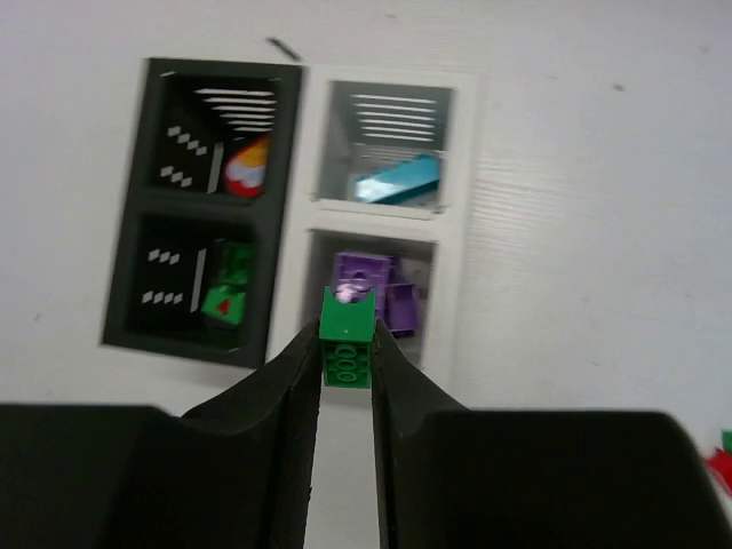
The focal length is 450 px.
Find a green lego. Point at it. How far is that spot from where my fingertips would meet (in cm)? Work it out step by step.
Where the fingertips would meet: at (347, 331), depth ≈ 14.9 cm
Green lego: at (347, 323), depth ≈ 13.6 cm
Ahead = object depth - fingertip depth = 13.6 - 14.9 = -1.3 cm
Right of the fingertips ≈ 0.0 cm
Down from the fingertips ≈ -0.4 cm
Straight-line distance = sqrt(ahead^2 + right^2 + down^2) = sqrt((-1.3)^2 + 0.0^2 + (-0.4)^2) = 1.4 cm
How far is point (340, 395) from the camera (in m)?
0.386
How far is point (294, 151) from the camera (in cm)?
27.1
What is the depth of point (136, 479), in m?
0.039
